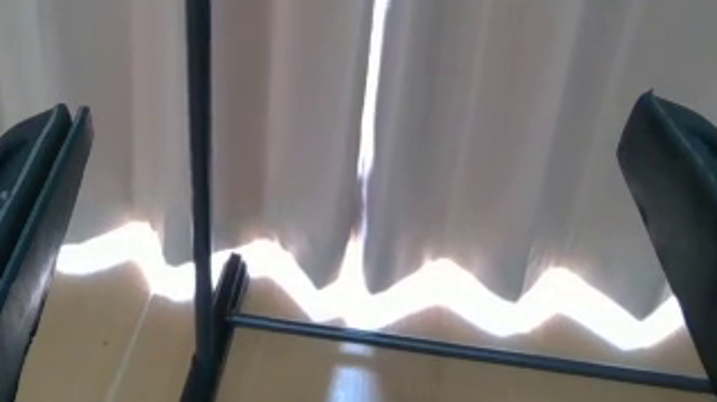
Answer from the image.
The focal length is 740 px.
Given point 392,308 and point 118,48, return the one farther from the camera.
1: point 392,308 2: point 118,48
1
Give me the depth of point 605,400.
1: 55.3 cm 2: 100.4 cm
2
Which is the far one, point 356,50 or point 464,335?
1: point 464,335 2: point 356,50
1
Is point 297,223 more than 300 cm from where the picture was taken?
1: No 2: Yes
1
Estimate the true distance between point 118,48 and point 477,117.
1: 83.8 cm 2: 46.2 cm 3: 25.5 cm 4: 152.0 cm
2
